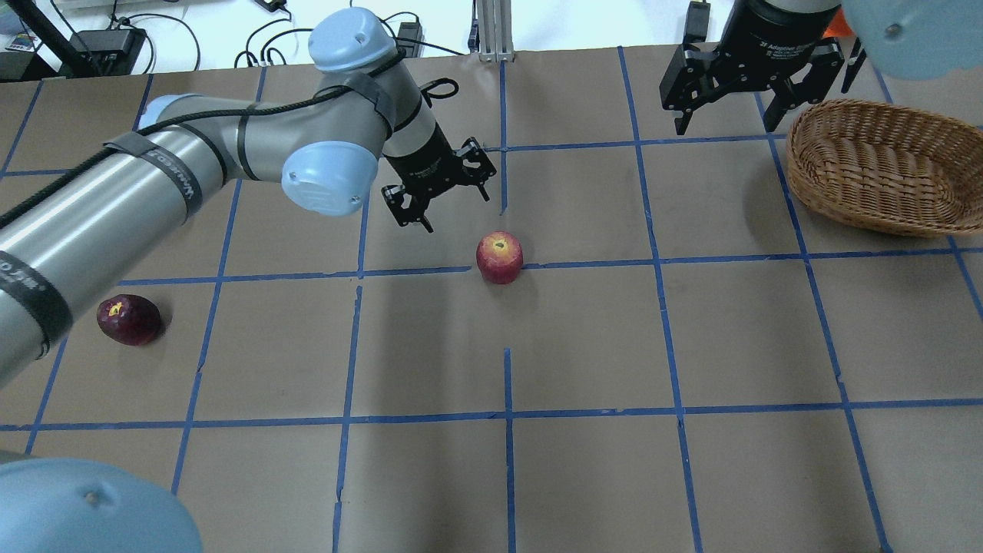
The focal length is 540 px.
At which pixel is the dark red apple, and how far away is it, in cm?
(133, 320), 80.8 cm
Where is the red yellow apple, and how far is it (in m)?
(499, 253), 0.831 m
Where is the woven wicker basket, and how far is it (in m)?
(895, 169), 0.900 m
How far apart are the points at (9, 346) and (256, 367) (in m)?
0.538
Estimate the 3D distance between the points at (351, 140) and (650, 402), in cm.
55.8
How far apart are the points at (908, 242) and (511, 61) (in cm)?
75.5
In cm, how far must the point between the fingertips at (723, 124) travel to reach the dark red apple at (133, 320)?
85.2
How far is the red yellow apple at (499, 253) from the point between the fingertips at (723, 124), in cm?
37.4
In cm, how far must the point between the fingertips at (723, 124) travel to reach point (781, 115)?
5.5
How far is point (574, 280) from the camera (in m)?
0.866
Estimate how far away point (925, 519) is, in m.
0.703
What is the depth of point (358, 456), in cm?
77.2
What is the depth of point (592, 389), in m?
0.793
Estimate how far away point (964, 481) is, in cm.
71.9
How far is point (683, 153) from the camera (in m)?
0.955
